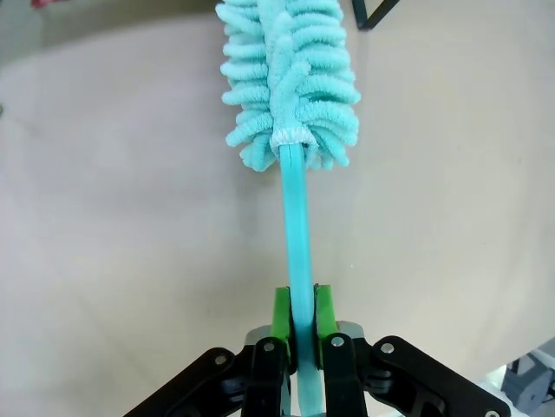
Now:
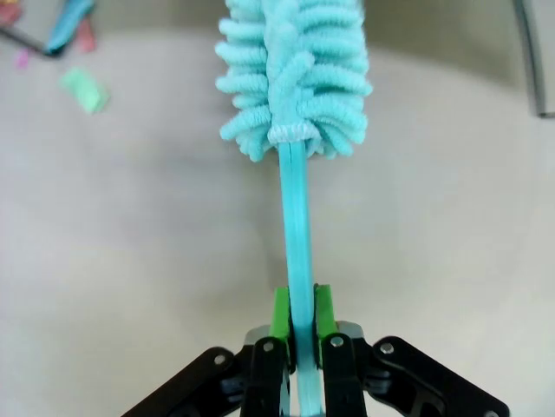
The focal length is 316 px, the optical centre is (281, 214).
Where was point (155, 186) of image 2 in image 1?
[28, 155]
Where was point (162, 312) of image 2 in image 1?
[40, 250]
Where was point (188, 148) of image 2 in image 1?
[44, 124]
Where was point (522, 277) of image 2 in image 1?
[377, 190]
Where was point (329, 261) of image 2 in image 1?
[143, 188]
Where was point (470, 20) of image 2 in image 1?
out of view
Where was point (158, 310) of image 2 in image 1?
[38, 249]
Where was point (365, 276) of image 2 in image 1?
[177, 198]
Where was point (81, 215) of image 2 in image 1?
out of view
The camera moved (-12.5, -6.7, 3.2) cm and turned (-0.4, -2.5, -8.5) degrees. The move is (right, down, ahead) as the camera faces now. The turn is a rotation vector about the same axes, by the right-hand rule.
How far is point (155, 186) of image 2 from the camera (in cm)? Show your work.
Same point in image 1: (28, 155)
Lens distortion: too large to triangulate
Depth by eye ≈ 18.8 cm
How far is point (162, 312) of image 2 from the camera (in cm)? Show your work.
Same point in image 1: (40, 250)
Lens distortion: too large to triangulate
Depth by eye ≈ 19.8 cm
